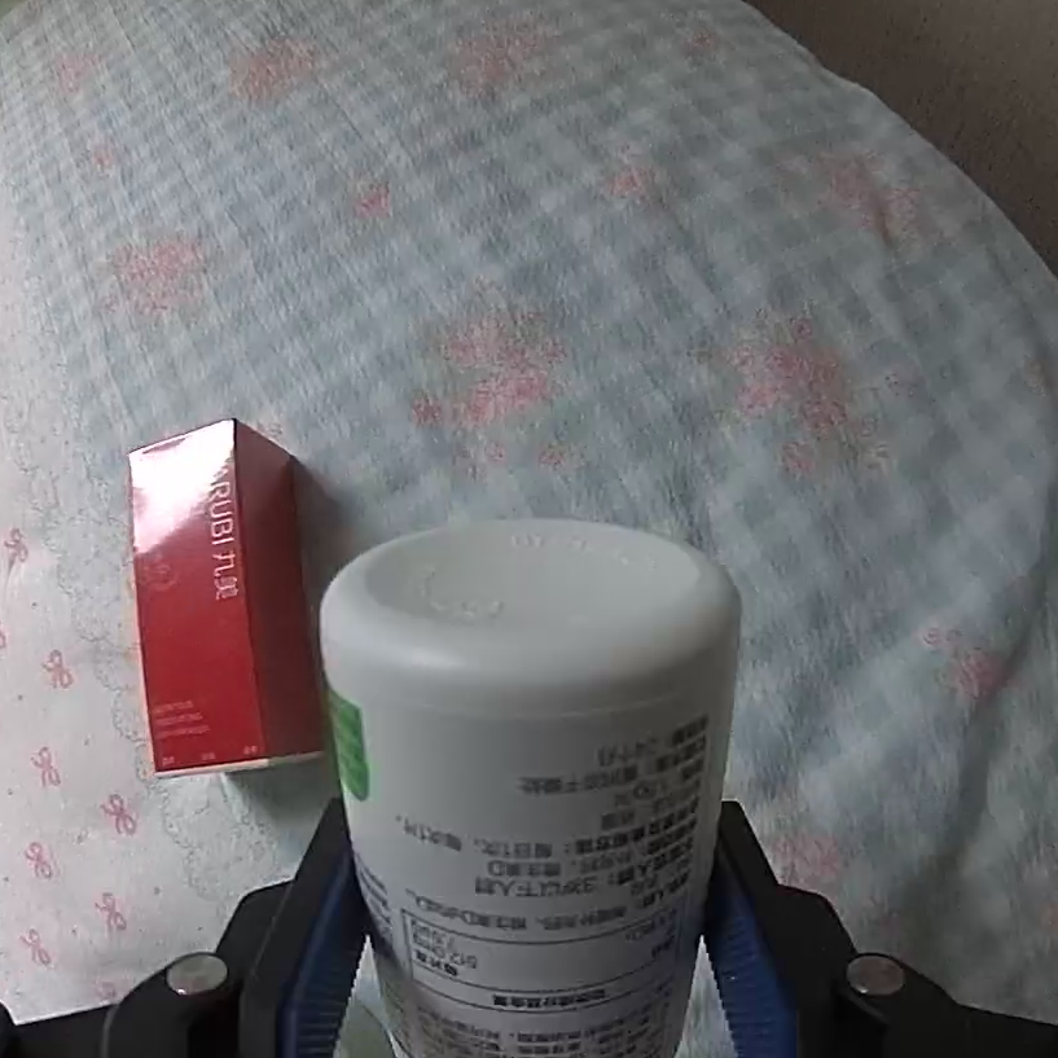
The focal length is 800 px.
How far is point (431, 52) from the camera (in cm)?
27.7
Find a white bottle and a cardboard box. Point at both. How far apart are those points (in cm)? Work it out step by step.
White bottle: pixel (530, 679), depth ≈ 7.0 cm
Cardboard box: pixel (228, 655), depth ≈ 21.3 cm
Gap across the image ≈ 8.5 cm
Depth gap = 21.3 − 7.0 = 14.3 cm
Distance = √(gap across the image² + depth gap²) = √(8.5² + 14.3²) = 16.6 cm
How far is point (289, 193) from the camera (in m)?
0.27
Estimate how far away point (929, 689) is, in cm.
21.4
